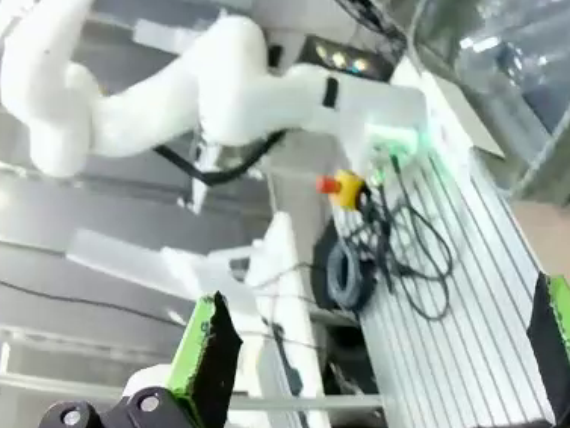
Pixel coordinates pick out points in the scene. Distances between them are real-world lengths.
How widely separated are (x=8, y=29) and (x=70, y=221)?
6.154ft

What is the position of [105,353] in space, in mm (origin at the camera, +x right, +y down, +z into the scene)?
(-994, 763, 2868)

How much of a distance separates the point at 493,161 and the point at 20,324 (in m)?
2.870

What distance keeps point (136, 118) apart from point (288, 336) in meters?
0.525

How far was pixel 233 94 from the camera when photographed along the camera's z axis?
0.820m

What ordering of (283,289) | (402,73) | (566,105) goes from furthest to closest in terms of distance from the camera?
(283,289), (402,73), (566,105)

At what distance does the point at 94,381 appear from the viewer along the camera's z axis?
2.762 metres

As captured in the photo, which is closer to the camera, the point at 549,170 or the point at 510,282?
the point at 549,170

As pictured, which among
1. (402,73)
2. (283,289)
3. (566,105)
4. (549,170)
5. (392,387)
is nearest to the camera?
(549,170)

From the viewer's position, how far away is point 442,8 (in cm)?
56.9

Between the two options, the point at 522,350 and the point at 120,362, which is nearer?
the point at 522,350

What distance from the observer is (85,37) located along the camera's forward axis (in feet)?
13.541

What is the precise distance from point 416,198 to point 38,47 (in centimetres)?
66.6

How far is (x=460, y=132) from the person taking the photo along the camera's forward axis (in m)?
0.479

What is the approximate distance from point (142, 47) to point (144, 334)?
96.37 inches

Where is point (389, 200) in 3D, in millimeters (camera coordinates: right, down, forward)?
(192, -24, 1011)

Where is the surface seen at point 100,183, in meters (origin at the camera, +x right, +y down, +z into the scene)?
(-1.196, -0.177, 3.446)

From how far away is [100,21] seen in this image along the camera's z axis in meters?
4.325

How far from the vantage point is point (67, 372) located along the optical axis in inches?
107.47

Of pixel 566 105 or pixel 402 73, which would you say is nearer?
pixel 566 105

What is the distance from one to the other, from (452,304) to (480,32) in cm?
41.7

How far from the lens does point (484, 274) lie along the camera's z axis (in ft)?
2.458

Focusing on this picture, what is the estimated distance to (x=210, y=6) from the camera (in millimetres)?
5150
